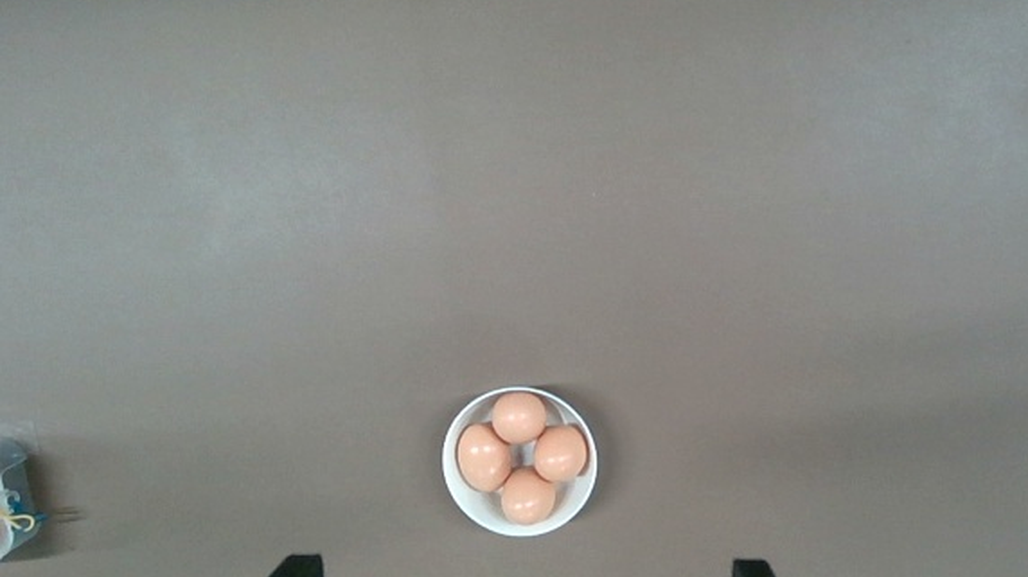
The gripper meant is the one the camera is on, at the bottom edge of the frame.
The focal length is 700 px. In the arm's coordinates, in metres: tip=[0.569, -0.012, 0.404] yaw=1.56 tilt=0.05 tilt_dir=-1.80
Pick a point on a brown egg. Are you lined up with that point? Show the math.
Brown egg: at (486, 457)
Going straight down, the gripper lands at: (583, 341)
Gap right in the image ≈ -0.074 m
Gap up in the image ≈ -0.083 m
Image right, in the arm's axes = (cos(yaw), sin(yaw)) = (cos(1.56), sin(1.56)) = (0.011, 1.000)
Image up, in the arm's axes = (-sin(yaw), cos(yaw)) = (-1.000, 0.011)
Move = gap right × image right + gap up × image up = -0.074 × (0.011, 1.000) + (-0.083) × (-1.000, 0.011) = (0.082, -0.075) m
Target = tip + move = (0.569, -0.012) + (0.082, -0.075) = (0.651, -0.087) m
Distance to move = √(0.082² + (-0.075)²) = 0.111 m
Lined up (within 0.02 m)? 0.111 ≥ 0.02, so no
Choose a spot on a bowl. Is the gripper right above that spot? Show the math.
Bowl: at (480, 507)
Going straight down, the gripper lands at: (583, 341)
Gap right in the image ≈ -0.081 m
Gap up in the image ≈ -0.127 m
Image right, in the arm's axes = (cos(yaw), sin(yaw)) = (cos(1.56), sin(1.56)) = (0.011, 1.000)
Image up, in the arm's axes = (-sin(yaw), cos(yaw)) = (-1.000, 0.011)
Move = gap right × image right + gap up × image up = -0.081 × (0.011, 1.000) + (-0.127) × (-1.000, 0.011) = (0.126, -0.082) m
Target = tip + move = (0.569, -0.012) + (0.126, -0.082) = (0.695, -0.094) m
Distance to move = √(0.126² + (-0.082)²) = 0.150 m
Lined up (within 0.02 m)? 0.150 ≥ 0.02, so no
